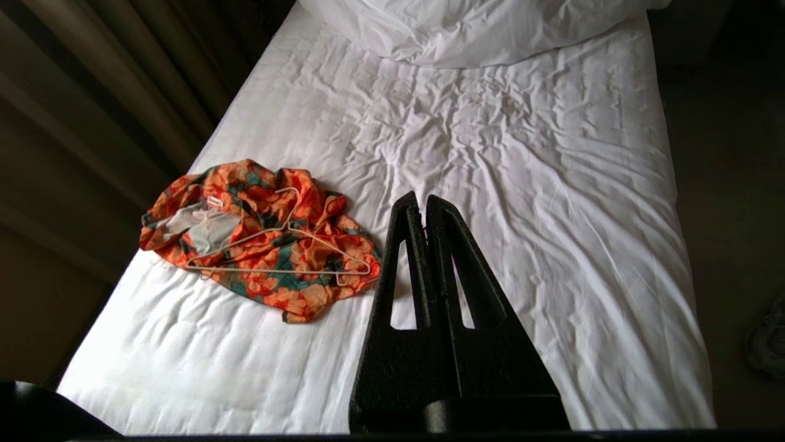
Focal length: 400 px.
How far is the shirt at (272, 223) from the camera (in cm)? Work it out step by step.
Actual size ~ 30.9 cm
Opposite edges: (237, 293), (300, 169)
Size in pixels = sqrt((300 - 237)**2 + (293 - 169)**2) = 139 px
Depth = focal length * actual size / size in pixels = 400 * 30.9 / 139 = 88.9 cm
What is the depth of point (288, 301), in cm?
77.0
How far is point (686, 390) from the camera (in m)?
0.593
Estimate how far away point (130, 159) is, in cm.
163.7
